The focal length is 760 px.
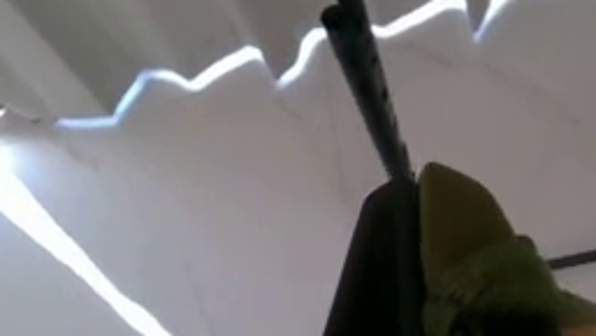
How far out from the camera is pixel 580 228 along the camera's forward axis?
123.8 cm

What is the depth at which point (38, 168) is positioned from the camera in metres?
1.654

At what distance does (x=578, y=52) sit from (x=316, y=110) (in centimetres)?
51.7

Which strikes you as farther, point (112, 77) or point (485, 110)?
point (112, 77)

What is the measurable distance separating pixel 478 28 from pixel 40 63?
2.877ft

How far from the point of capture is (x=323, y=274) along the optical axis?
4.366 ft

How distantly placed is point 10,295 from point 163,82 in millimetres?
540

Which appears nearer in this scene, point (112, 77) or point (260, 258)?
point (260, 258)

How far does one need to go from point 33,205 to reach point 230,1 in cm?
59.2

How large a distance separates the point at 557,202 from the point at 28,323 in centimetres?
100.7

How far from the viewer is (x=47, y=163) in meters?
1.655

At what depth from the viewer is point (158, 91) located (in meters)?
1.670

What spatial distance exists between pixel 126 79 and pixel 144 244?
38.4 centimetres

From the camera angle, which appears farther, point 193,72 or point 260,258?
point 193,72

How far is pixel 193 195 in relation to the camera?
1.506 meters

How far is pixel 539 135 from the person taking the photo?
1.350 meters

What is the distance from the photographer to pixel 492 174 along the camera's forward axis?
132.2 centimetres

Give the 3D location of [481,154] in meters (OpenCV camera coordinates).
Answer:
(0.337, -0.024, 1.364)

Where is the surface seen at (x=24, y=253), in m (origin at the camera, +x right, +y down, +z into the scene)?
(-0.546, 0.175, 1.552)

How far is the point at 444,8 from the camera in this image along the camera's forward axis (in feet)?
5.027

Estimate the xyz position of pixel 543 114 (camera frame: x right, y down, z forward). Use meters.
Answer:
(0.454, -0.097, 1.369)
